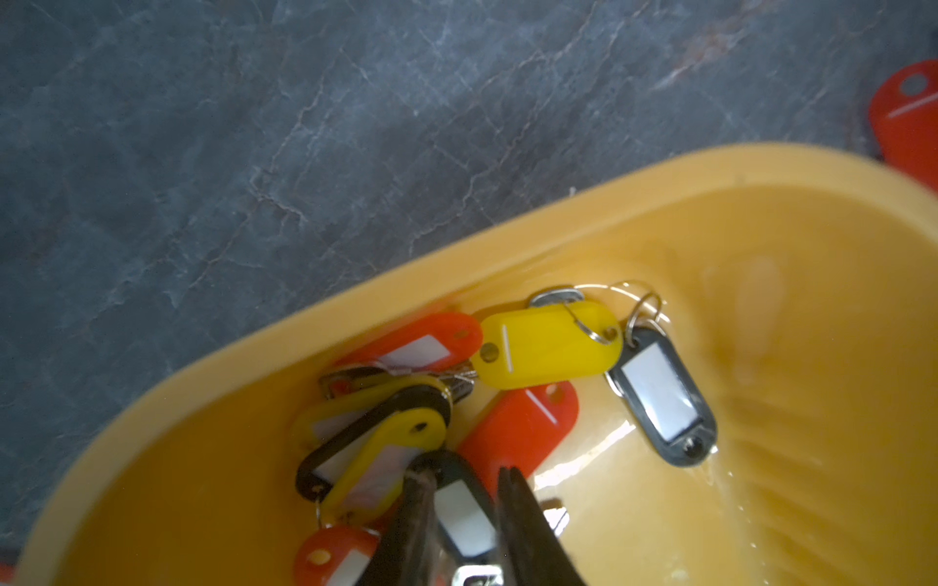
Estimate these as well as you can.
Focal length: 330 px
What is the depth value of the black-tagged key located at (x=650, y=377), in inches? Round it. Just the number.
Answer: 4
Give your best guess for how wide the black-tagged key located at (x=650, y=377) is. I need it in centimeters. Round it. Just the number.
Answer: 2
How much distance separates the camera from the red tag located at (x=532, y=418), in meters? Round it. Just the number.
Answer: 0.10
